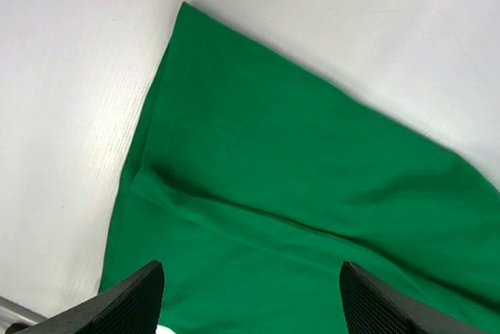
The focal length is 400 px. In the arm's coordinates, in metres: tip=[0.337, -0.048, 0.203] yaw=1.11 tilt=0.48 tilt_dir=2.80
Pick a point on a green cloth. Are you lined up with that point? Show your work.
Green cloth: at (264, 180)
Spot straight below the gripper: (267, 155)
Gap right in the image ≈ -0.003 m
Gap up in the image ≈ -0.021 m
Image right, in the arm's axes = (cos(yaw), sin(yaw)) = (cos(1.11), sin(1.11)) = (0.445, 0.896)
Image up, in the arm's axes = (-sin(yaw), cos(yaw)) = (-0.896, 0.445)
Move = gap right · image right + gap up · image up = -0.003 · (0.445, 0.896) + (-0.021) · (-0.896, 0.445) = (0.017, -0.012) m
New position = tip + move = (0.337, -0.048) + (0.017, -0.012) = (0.354, -0.060) m
Length of the move = √(0.017² + (-0.012)²) = 0.021 m
Lined up (within 0.02 m)? 0.021 ≥ 0.02, so no
